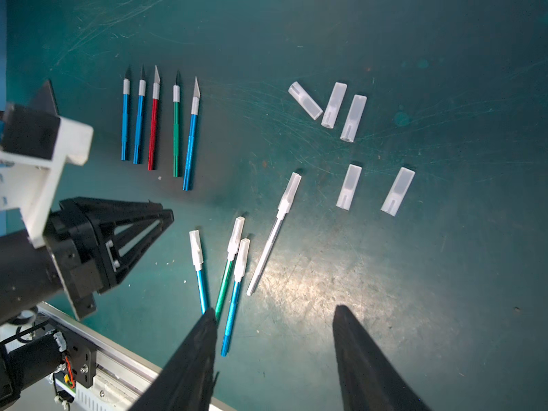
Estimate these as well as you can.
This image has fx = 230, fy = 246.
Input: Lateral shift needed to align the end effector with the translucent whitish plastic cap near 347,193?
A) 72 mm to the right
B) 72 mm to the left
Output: A) 72 mm to the right
